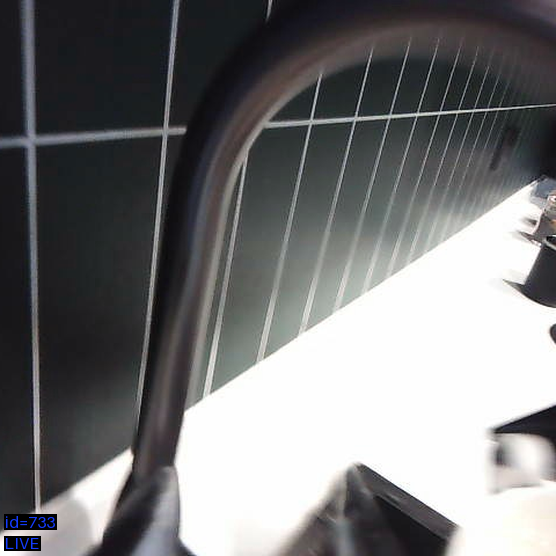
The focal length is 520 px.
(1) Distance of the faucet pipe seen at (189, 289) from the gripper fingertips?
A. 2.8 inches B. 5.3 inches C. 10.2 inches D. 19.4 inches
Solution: B
